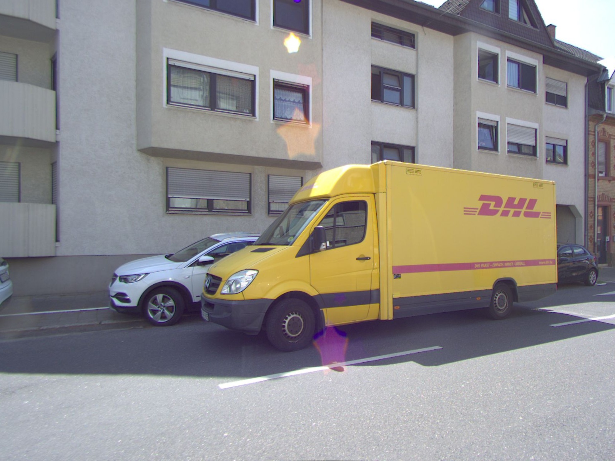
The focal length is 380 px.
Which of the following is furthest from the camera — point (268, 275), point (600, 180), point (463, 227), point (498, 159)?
point (600, 180)

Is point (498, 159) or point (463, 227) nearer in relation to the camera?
point (463, 227)

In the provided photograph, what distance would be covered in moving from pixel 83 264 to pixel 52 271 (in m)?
0.69

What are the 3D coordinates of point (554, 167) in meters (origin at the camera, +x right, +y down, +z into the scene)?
(12.23, -2.98, 17.99)

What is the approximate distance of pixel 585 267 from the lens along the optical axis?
12.8 m

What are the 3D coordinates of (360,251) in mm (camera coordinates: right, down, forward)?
(803, 310, 5663)

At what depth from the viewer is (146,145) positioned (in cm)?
1034

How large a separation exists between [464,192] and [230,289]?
4325 mm

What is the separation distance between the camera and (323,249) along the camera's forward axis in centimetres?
538

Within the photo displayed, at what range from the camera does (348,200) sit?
18.9 ft

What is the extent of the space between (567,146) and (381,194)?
17.8m

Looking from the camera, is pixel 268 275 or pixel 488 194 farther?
pixel 488 194

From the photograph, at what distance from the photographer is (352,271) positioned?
5567 mm

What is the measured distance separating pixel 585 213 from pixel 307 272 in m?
19.9

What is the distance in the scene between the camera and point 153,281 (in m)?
6.95

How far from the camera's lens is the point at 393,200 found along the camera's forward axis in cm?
589

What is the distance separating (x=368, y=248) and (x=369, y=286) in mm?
550

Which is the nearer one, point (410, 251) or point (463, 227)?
point (410, 251)

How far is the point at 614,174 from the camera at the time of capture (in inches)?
787

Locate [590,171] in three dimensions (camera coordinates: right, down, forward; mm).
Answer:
(14804, -2935, 18913)

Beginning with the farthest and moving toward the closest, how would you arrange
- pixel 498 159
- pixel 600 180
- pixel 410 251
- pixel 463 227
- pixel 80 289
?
pixel 600 180, pixel 498 159, pixel 80 289, pixel 463 227, pixel 410 251

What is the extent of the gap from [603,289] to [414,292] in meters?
8.25

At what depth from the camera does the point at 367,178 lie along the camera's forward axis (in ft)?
19.4
